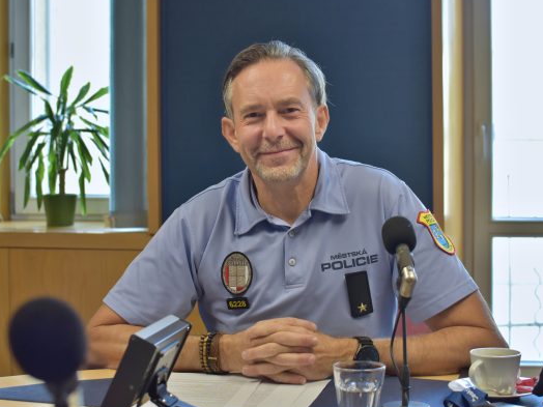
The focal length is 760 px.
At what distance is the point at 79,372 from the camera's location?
1.36ft

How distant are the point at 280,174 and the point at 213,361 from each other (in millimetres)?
482

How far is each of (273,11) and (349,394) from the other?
70.9 inches

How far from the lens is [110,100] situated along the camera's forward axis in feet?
9.59

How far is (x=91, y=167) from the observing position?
11.3 feet

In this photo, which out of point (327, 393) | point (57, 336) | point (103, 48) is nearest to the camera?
point (57, 336)

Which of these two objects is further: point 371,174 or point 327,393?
point 371,174

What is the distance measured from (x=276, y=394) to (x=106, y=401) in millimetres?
395

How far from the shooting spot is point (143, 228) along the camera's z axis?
2.87 meters

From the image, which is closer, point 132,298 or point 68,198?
point 132,298

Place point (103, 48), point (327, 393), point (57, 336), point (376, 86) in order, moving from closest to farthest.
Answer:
point (57, 336), point (327, 393), point (376, 86), point (103, 48)

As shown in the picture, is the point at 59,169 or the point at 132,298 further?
the point at 59,169

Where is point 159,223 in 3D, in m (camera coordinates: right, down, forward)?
(-0.41, 0.07, 2.74)

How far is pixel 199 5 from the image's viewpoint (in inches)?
109

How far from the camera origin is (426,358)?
158cm

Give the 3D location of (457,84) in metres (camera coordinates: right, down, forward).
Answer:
(0.74, -0.47, 3.04)

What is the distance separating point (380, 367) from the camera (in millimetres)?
1273

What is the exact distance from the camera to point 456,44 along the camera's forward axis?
303 cm

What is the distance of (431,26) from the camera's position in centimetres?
263

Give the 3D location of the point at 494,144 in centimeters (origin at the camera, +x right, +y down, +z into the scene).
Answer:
(90, -24, 309)

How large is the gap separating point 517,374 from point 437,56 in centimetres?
149

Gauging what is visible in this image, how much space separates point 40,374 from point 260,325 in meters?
1.18

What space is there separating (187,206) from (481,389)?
915 millimetres
